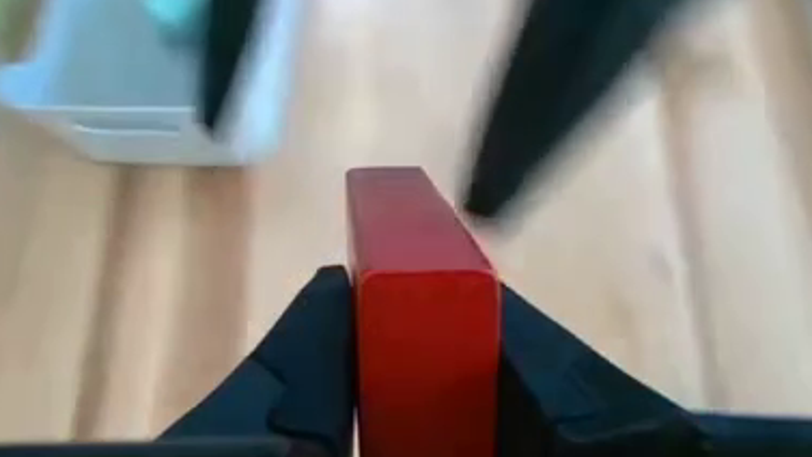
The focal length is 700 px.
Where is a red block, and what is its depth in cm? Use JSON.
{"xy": [418, 264], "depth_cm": 7.7}
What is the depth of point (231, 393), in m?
0.067
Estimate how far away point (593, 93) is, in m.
0.104
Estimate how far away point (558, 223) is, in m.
0.364
